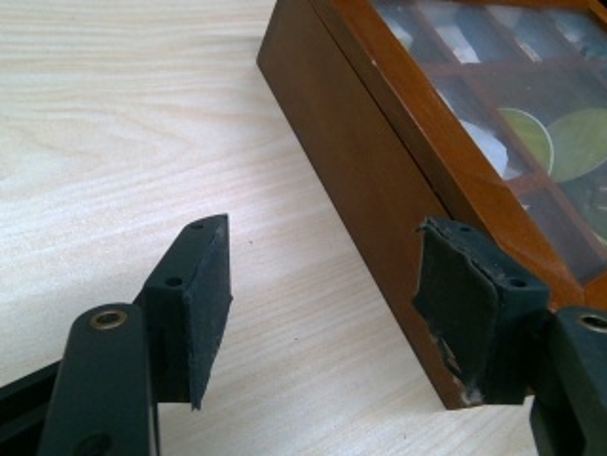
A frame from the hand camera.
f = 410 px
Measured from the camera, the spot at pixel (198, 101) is 19.4 centimeters away.
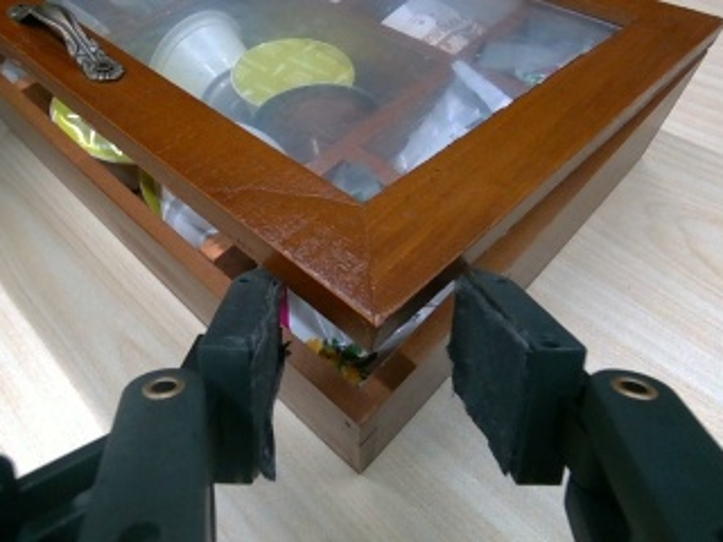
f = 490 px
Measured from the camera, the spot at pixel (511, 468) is 7.6 centimeters away.
